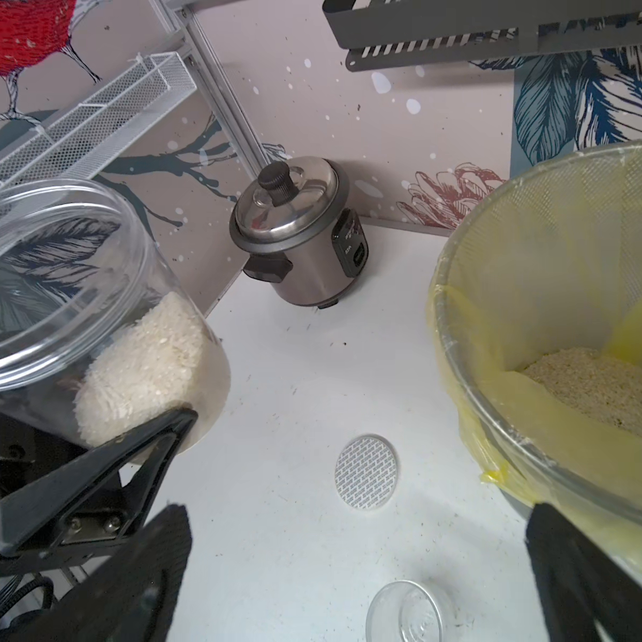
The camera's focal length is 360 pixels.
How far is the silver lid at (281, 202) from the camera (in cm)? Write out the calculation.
Real size ≈ 16.7 cm
Opposite edges: (239, 228), (334, 171)
Size in the image = sqrt((334 - 239)^2 + (228 - 171)^2) = 111 px
Distance = focal length * real size / size in the image = 360 * 16.7 / 111 = 54.2 cm
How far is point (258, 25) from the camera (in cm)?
59.1
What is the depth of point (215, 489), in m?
0.533
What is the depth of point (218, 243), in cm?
81.7
